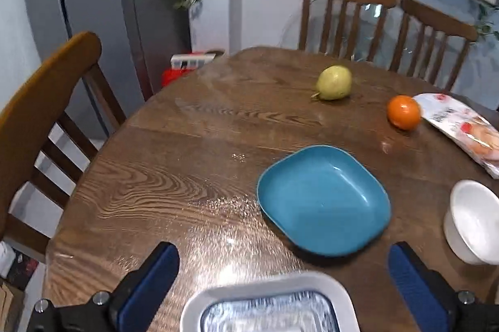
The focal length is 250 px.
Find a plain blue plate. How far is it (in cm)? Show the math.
Location: (322, 200)
Endpoints: (283, 158), (367, 244)
Size in pixels = √((367 − 283)² + (244 − 158)²) = 120 px
True size ≈ 13.4 cm
Distance from the camera = focal length × true size ÷ size in pixels = 250 × 13.4 ÷ 120 = 27.9 cm
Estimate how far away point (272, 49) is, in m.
0.534
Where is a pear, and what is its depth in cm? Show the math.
Location: (333, 83)
Endpoints: (317, 78), (351, 88)
Size in pixels = √((351 − 317)² + (88 − 78)²) = 35 px
True size ≈ 6.0 cm
Distance from the camera = focal length × true size ÷ size in pixels = 250 × 6.0 ÷ 35 = 42.9 cm
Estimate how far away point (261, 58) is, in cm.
49.4
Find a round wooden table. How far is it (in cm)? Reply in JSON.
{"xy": [188, 167], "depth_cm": 29.9}
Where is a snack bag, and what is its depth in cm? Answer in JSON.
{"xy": [469, 133], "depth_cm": 36.2}
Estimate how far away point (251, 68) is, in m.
0.463
